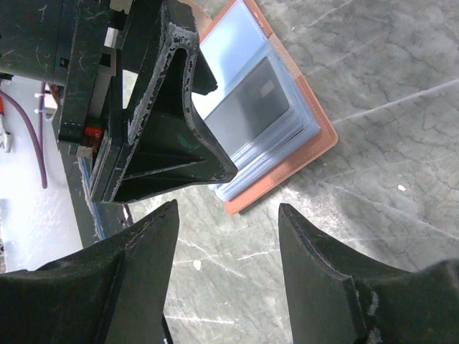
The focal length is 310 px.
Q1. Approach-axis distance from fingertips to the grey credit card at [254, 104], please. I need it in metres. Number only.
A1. 0.097

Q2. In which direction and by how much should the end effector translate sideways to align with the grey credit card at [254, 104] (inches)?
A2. right 0.7

